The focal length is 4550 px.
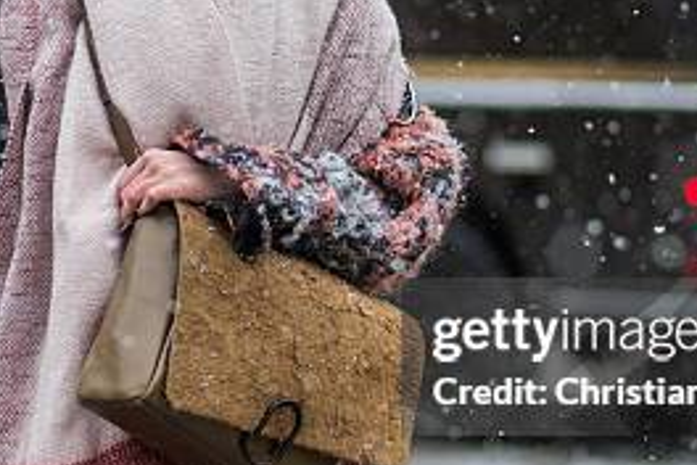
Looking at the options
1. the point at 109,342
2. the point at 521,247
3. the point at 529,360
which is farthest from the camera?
the point at 521,247

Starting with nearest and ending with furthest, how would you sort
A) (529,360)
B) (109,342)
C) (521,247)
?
(109,342) → (529,360) → (521,247)

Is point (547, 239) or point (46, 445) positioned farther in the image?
point (547, 239)

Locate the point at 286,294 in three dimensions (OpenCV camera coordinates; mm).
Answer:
(-66, 66, 4858)

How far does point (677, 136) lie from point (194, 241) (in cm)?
630

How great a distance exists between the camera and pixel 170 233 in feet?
15.6

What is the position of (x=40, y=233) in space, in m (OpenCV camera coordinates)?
(-0.34, 0.00, 5.02)

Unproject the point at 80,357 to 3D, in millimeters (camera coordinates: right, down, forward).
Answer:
(-288, 135, 4889)

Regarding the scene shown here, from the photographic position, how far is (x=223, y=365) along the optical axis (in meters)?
4.71

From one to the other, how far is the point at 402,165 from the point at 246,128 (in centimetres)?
21

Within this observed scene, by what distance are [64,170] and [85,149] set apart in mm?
33

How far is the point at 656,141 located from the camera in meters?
11.1

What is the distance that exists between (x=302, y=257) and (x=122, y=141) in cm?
24

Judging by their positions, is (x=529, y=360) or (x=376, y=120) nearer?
(x=376, y=120)

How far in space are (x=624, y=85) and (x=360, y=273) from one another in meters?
5.84

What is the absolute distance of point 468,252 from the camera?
10.7 metres

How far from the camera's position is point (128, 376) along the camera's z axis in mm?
4615

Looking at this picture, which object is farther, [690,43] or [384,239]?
[690,43]

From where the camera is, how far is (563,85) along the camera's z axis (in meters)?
10.9

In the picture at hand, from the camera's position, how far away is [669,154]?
434 inches

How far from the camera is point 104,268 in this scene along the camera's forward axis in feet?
16.0

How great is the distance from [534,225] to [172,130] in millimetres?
6400

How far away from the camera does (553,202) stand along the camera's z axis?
447 inches
